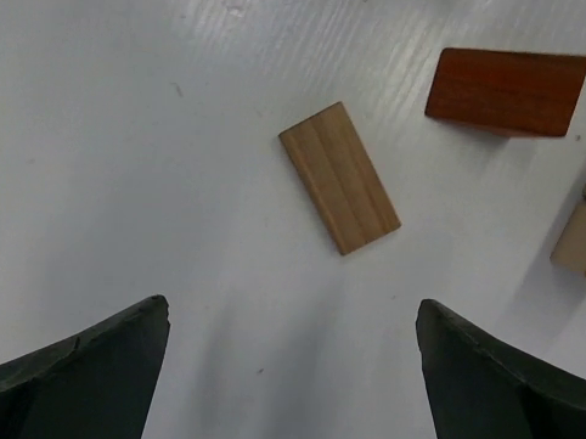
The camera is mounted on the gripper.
**In a mirrored, selfie-style preview of this shot, which way from the tan block near (339,178) is the red wedge: left or right?
A. right B. left**
B

**Which way should a wrist camera swing, right or left, to re-center its view from the tan block near (339,178) to the red wedge?
A. left B. right**
B

**Suppose a haze effect is added that grows stronger toward the top of the picture; which of the tan block near (339,178) or the red wedge looks hazier?
A. the red wedge B. the tan block**
A

**If the picture loses rows of pixels from its bottom, does the tan block near (339,178) outlast the red wedge?
A. yes B. no**
B

